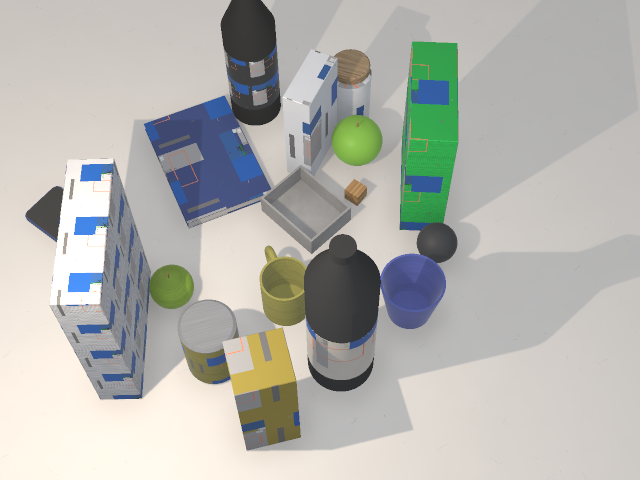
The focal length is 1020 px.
Depth check: is the spot at pixel column 69, row 430 in front of the spot at pixel column 530, row 143 from the camera's point of view? -> Yes
What's the distance to the can at column 207, row 338 from the camera position? No need to be exact. -> The depth is 1.3 m.
Report the depth value at the spot at pixel column 454, row 1. No need to be exact. -> 1.7 m or so.
distance camera the spot at pixel column 282, row 266
No need to be exact. -> About 1.4 m from the camera.
i need the depth for the box at column 310, row 112
No need to be exact. -> 1.4 m from the camera.
Distance between the can at column 207, row 338 and the spot at pixel column 454, row 1 please
No need to be exact. -> It's about 0.8 m.
How far away from the viewer does the spot at pixel column 43, row 228 sit? No need to be exact. -> That's 1.5 m.
